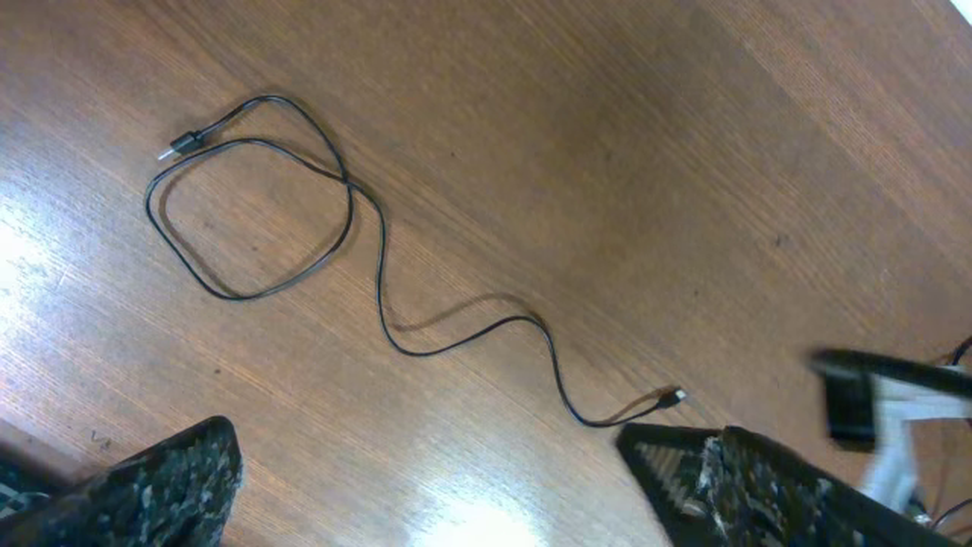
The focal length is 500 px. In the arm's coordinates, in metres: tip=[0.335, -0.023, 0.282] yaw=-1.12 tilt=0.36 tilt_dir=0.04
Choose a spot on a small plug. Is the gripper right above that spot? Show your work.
Small plug: pixel (190, 142)
Going straight down, the gripper lands at: (431, 269)
Gap right in the image ≈ -0.168 m
Gap up in the image ≈ 0.094 m
Image right, in the arm's axes = (cos(yaw), sin(yaw)) = (cos(-1.12), sin(-1.12)) = (0.436, -0.900)
Image up, in the arm's axes = (-sin(yaw), cos(yaw)) = (0.900, 0.436)
Move = gap right × image right + gap up × image up = -0.168 × (0.436, -0.900) + 0.094 × (0.900, 0.436) = (0.011, 0.192) m
New position = tip + move = (0.335, -0.023) + (0.011, 0.192) = (0.346, 0.169) m
Distance to move = √(0.011² + 0.192²) = 0.192 m
Lined up (within 0.02 m)? 0.192 ≥ 0.02, so no
